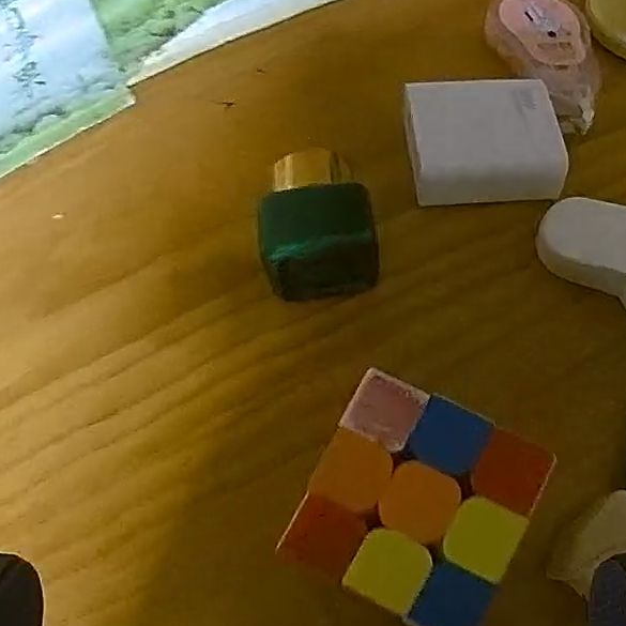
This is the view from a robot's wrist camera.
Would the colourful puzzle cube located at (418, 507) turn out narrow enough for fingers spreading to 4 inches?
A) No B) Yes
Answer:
B
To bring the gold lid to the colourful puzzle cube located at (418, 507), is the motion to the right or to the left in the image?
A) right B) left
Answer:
A
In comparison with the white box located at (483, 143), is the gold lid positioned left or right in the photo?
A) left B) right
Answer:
A
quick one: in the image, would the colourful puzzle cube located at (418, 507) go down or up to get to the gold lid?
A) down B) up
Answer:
B
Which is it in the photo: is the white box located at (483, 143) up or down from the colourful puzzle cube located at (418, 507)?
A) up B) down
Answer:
A
